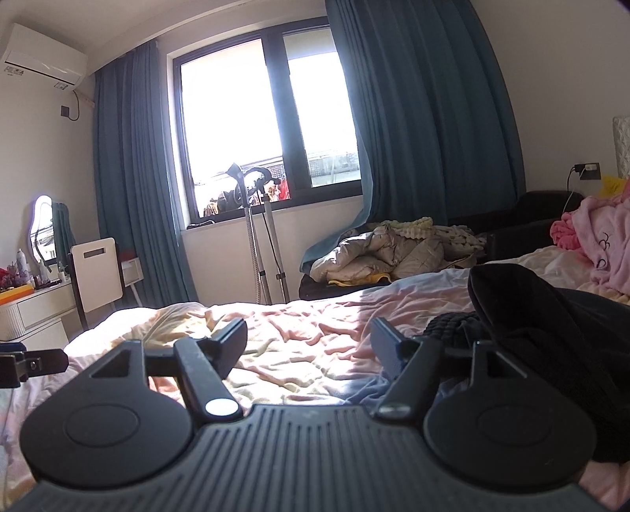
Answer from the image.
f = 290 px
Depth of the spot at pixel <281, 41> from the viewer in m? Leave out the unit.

1.73

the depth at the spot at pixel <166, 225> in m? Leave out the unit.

1.78

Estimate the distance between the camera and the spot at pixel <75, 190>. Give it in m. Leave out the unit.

1.55

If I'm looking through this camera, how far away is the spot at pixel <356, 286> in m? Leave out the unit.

1.27

